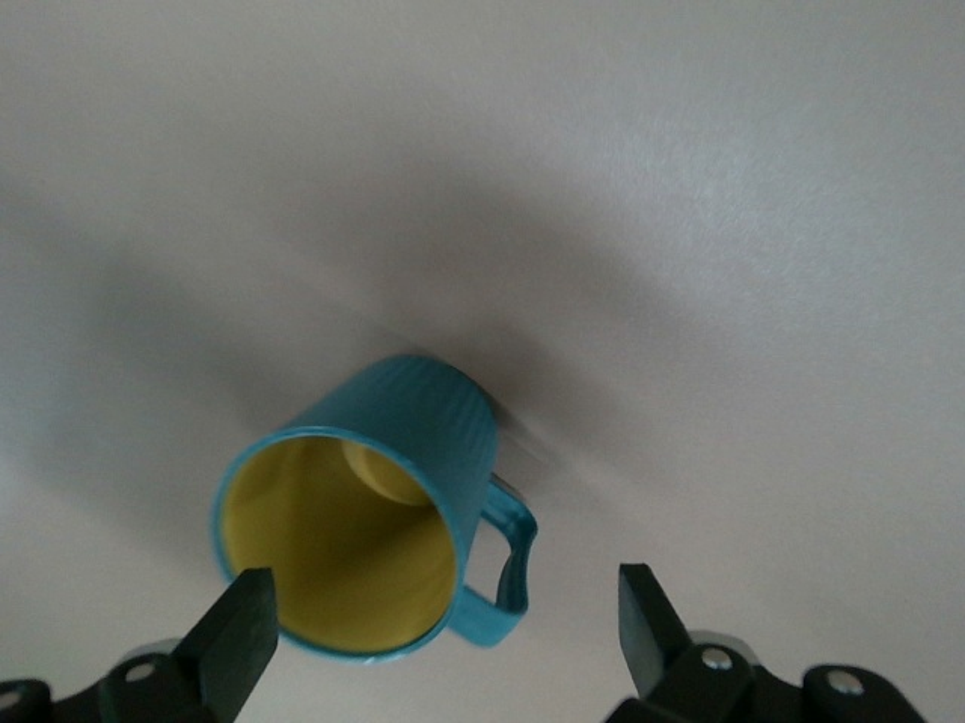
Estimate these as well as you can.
1. Does the cup appear on the left or right relative to the tool tip?
[A] left
[B] right
[A]
2. How far is the cup from where the picture was taken?
[A] 443 mm
[B] 258 mm
[B]
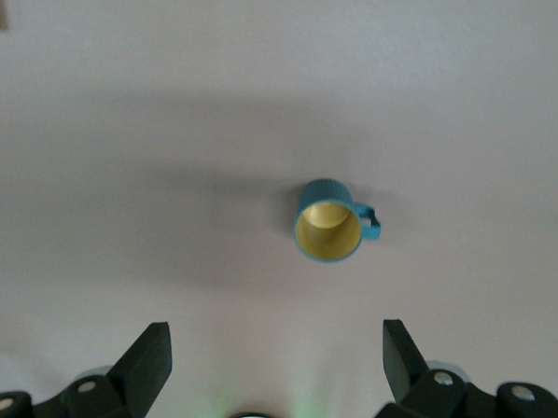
3. Does the cup appear on the left or right relative to the tool tip?
[A] left
[B] right
[B]
4. How far is the cup from where the picture was taken?
[A] 920 mm
[B] 516 mm
[C] 1641 mm
[B]
